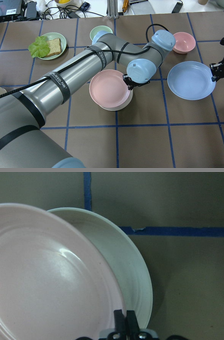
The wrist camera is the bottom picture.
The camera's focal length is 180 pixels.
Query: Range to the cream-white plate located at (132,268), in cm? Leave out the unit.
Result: 20.2
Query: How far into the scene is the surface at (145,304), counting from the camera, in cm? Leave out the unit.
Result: 19.9
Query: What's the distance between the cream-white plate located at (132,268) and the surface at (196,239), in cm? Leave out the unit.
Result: 7.5
